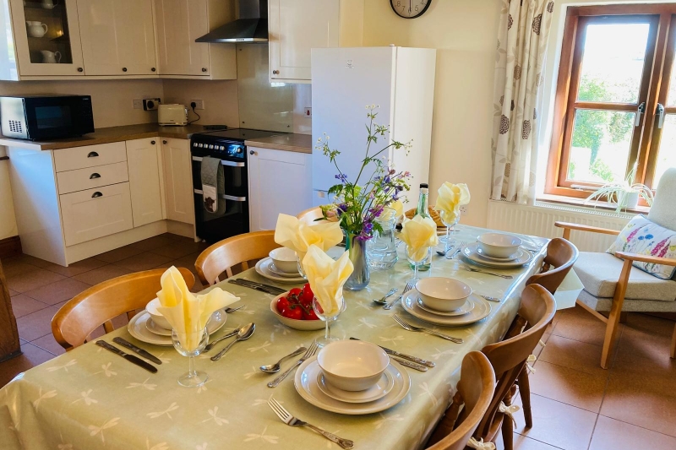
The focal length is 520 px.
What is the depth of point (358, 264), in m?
1.70
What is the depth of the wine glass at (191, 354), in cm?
116.0
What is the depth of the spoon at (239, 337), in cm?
141.5
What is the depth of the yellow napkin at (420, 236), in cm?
166.5
